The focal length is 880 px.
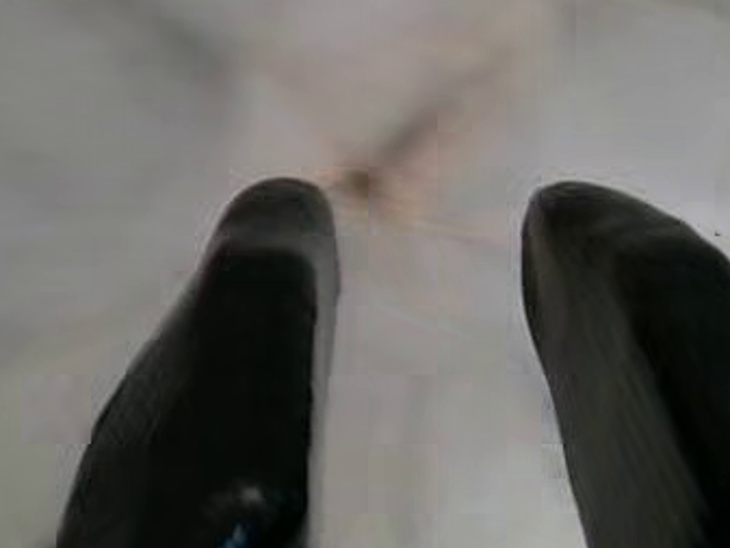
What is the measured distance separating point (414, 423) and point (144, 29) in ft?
1.412

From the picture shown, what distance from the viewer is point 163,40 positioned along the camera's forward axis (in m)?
0.775

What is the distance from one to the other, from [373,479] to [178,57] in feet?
1.339

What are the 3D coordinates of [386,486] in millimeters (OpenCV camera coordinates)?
(14, 159, 676)

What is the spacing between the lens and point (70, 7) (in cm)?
78.2

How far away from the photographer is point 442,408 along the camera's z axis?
0.685 meters

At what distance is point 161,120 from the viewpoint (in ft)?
2.511

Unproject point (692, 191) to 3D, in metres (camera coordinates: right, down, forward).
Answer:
(0.278, -0.072, 0.758)

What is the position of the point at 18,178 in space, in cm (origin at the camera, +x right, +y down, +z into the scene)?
(-31.8, -8.7, 76.1)

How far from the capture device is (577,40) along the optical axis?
774mm

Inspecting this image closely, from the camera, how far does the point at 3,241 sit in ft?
2.477

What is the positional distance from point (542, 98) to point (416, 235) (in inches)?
6.67

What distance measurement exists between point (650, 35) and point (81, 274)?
1.810ft

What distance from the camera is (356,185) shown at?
2.449 feet

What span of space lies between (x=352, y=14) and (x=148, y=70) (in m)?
0.195

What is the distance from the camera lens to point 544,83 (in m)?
0.766

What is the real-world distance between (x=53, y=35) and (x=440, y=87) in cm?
36.6

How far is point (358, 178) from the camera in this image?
0.748 m
